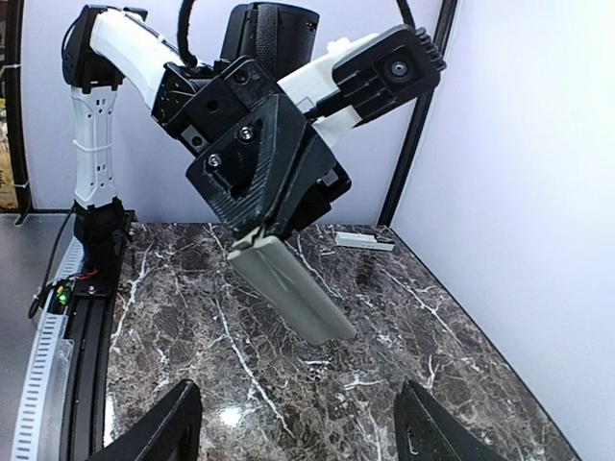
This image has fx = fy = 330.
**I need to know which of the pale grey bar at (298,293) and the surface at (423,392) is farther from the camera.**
the pale grey bar at (298,293)

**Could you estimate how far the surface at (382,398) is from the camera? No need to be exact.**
45 cm

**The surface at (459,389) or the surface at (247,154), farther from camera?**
the surface at (459,389)

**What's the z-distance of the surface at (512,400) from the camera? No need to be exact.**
46 cm

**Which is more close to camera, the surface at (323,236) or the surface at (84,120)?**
the surface at (84,120)

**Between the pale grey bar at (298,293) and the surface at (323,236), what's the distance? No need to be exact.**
72 cm

